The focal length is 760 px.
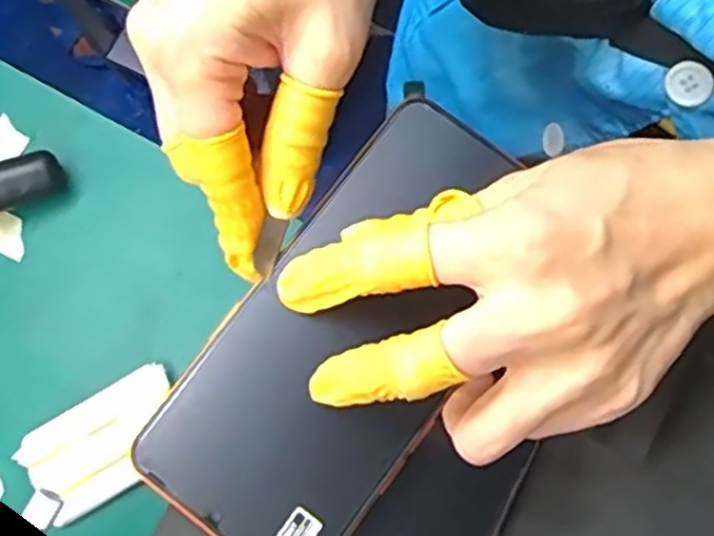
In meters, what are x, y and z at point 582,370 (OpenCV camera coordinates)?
(0.065, 0.029, 0.219)

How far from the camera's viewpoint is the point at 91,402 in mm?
438

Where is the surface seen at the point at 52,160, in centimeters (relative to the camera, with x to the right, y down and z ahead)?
(-18.1, -6.4, 45.3)

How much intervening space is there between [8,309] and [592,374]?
1.195ft

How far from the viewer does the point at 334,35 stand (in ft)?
0.750

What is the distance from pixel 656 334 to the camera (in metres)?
0.227

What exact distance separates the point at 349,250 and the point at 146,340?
0.824 feet

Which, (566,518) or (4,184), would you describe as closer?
(566,518)

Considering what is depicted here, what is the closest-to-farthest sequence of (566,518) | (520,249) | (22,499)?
1. (520,249)
2. (566,518)
3. (22,499)

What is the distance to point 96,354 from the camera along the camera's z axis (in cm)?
44.9

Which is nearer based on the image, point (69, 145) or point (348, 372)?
point (348, 372)

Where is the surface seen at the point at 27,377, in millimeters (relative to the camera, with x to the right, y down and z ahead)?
(-193, 64, 445)

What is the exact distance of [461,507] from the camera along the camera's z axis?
0.881 feet

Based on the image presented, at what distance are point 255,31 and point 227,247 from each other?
2.92 inches

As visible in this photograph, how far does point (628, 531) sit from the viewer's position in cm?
28.0

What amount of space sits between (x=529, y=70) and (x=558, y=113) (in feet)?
0.099

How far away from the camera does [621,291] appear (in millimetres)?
216

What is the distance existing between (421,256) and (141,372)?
27.1 centimetres

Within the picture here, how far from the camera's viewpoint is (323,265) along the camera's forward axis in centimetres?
24.1

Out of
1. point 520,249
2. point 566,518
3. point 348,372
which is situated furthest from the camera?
point 566,518

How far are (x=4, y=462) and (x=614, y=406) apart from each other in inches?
13.71

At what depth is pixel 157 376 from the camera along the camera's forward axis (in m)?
0.439

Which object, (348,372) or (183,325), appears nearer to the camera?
(348,372)
